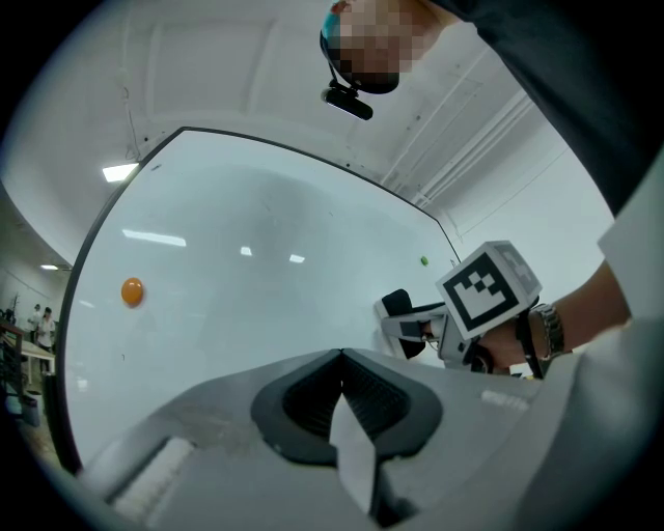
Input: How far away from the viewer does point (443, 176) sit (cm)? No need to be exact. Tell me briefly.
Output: Maybe 169 cm.
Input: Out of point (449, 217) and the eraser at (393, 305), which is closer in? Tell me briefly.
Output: The eraser at (393, 305), by the look of it.
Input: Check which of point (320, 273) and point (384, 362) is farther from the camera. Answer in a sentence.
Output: Point (320, 273) is more distant.
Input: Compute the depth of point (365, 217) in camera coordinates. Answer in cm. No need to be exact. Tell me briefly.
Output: About 40 cm from the camera.
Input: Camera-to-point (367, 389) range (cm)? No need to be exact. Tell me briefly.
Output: Approximately 7 cm.
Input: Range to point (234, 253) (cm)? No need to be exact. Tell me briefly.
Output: Maybe 19 cm.
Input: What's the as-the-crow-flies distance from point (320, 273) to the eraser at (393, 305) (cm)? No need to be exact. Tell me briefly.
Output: Around 13 cm.
